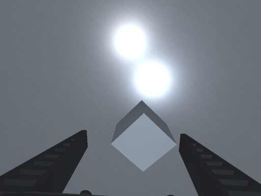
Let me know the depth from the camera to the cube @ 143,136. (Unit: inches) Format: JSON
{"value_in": 4}
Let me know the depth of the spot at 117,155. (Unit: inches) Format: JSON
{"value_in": 6}
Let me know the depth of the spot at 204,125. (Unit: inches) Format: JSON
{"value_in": 6}
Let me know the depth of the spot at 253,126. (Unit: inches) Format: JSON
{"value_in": 6}
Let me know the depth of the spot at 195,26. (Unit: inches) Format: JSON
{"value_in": 5}
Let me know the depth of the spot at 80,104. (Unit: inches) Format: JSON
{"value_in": 6}
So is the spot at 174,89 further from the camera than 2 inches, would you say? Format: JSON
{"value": true}
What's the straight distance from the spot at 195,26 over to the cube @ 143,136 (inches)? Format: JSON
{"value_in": 4}
